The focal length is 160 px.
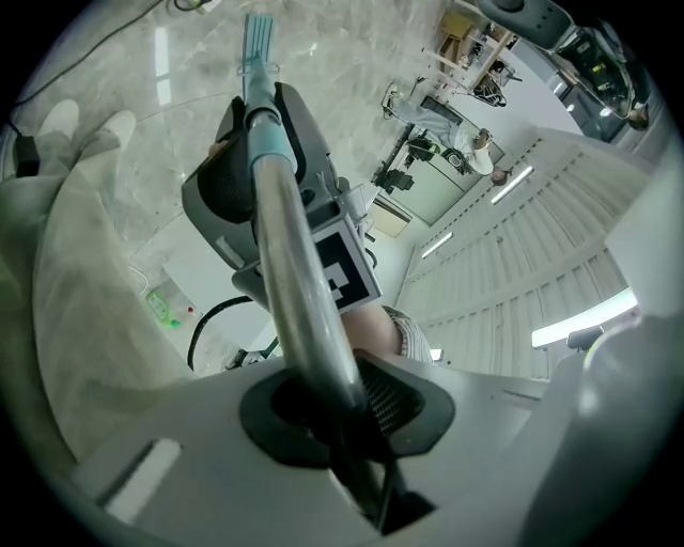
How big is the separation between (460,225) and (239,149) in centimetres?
531.8

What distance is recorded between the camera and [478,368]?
1572 millimetres

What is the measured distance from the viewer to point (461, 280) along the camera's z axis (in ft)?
9.379

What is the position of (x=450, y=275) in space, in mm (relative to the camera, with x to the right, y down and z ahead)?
(2464, 58, 3276)

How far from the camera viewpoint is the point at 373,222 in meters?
5.459

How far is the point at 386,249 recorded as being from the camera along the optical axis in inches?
210.97

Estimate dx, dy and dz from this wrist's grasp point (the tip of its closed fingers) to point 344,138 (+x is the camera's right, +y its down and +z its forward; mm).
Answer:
(15, -1330, 1161)

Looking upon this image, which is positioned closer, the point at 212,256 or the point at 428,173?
the point at 212,256

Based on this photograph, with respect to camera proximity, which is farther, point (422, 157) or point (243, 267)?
point (422, 157)

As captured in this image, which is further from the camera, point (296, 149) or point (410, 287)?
point (410, 287)

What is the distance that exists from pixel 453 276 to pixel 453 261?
50.2cm

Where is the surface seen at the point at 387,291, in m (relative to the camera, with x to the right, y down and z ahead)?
(1.369, 0.565, 4.766)

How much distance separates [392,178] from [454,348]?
4.040 metres

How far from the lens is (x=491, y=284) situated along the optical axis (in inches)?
82.70

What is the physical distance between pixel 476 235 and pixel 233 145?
4.441m

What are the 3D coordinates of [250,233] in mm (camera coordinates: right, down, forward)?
(-47, -20, 75)

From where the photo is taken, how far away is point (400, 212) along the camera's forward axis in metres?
5.160

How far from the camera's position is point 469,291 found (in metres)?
2.490

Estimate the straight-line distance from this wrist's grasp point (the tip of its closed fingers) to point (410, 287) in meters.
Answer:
4.889

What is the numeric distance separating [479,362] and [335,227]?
8.849 feet

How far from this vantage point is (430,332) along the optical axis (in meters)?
2.857

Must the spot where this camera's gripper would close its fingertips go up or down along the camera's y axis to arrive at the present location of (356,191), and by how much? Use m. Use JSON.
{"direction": "up", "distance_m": 0.118}

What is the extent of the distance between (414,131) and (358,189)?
520.3 centimetres

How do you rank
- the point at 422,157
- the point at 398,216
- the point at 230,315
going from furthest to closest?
1. the point at 398,216
2. the point at 422,157
3. the point at 230,315

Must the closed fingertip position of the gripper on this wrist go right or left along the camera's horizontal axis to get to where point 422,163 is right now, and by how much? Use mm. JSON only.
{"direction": "right", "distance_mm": 2383}

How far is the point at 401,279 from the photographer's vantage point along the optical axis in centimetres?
503.9

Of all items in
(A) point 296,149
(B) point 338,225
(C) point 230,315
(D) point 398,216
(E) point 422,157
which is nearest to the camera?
(B) point 338,225
